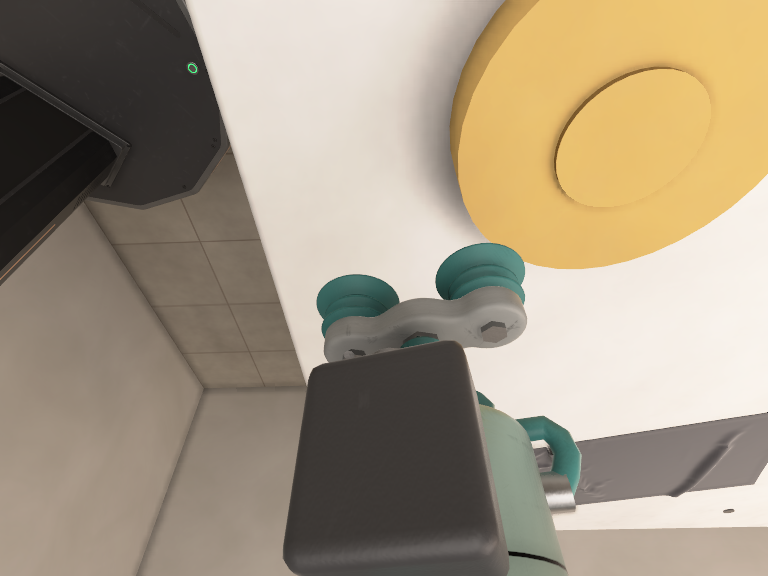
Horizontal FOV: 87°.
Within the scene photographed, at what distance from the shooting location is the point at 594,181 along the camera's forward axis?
0.991ft

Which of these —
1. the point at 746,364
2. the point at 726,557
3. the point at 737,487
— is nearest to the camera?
the point at 746,364

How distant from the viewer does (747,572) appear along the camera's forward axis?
4.427 ft

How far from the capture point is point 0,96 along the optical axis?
0.699 m

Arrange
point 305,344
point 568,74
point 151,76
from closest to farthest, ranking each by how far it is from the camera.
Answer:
point 568,74 < point 305,344 < point 151,76

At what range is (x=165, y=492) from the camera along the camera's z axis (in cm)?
160.3

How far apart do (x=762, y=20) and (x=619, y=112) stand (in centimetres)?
8.3

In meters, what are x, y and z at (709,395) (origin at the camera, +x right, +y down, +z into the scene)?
(0.503, 0.166, 0.619)

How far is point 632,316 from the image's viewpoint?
491 mm

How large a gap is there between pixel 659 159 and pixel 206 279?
1.434 m

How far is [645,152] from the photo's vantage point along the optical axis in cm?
28.6

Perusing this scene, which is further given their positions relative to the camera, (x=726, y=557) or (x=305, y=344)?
(x=726, y=557)

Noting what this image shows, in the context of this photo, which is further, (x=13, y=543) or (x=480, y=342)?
(x=13, y=543)

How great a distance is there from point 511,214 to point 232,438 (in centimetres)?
177.9

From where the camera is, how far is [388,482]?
60 millimetres

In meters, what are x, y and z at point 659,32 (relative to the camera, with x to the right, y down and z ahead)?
(0.164, -0.152, 0.239)

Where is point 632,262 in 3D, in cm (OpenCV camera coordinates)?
(26.7, -2.7, 43.0)

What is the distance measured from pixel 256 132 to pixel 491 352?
0.391 metres

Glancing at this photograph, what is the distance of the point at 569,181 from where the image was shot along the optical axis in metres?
0.302

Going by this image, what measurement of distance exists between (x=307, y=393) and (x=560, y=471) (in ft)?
0.206

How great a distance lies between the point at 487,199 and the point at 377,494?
290 millimetres

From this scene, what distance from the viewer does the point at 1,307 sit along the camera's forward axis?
957 mm

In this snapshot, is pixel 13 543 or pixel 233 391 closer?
pixel 13 543
